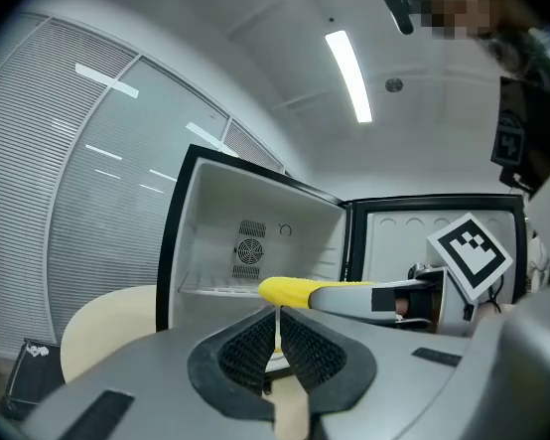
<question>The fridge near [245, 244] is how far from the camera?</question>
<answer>approx. 448 millimeters</answer>
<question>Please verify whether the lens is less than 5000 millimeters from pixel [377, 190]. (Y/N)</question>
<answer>Y</answer>
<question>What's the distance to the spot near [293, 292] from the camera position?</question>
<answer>approx. 152 millimeters</answer>
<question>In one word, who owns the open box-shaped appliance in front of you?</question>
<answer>Unknown</answer>
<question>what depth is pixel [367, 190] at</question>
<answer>approx. 2280 millimeters</answer>
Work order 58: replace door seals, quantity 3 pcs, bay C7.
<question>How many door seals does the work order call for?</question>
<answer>3 pcs</answer>
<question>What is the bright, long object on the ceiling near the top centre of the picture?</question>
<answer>It is a ceiling light.</answer>
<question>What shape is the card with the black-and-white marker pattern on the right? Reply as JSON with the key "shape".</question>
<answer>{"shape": "square"}</answer>
